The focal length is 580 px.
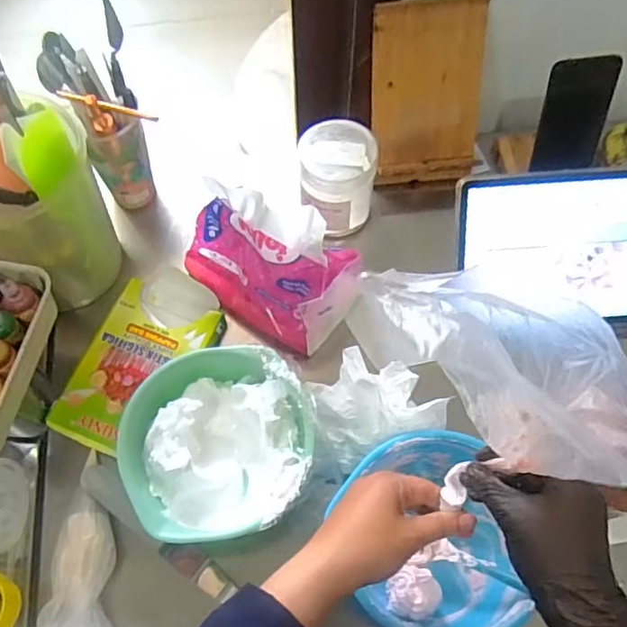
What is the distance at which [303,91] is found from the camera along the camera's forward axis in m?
0.841

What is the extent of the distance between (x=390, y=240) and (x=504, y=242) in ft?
0.452

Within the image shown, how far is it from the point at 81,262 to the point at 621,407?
0.528 metres

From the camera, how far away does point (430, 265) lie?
0.733 meters

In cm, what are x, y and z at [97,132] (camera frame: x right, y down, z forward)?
(-22.7, -18.7, 62.5)

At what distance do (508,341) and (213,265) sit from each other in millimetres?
391

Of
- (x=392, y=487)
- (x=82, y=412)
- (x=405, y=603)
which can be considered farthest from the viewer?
(x=82, y=412)

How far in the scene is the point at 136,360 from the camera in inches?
25.19

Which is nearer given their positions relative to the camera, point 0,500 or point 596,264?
point 0,500

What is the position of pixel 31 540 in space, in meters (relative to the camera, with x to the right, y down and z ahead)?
(-0.288, 0.232, 0.563)

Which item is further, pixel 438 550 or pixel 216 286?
pixel 216 286

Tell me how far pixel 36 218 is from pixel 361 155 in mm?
340

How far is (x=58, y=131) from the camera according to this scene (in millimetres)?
512

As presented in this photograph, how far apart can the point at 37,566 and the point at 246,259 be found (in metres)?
0.386

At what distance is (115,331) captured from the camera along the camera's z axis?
65.0 cm

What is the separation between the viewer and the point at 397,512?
1.313ft

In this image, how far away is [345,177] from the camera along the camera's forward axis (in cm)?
65.7

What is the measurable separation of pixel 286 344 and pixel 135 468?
0.208 meters

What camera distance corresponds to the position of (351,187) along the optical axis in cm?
66.5

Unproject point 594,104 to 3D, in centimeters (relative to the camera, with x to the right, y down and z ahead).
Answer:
(30.2, -22.4, 66.9)

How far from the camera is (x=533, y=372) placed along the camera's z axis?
36.0cm

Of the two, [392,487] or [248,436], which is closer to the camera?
[392,487]

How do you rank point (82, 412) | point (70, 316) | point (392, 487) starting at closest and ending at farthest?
point (392, 487) → point (82, 412) → point (70, 316)
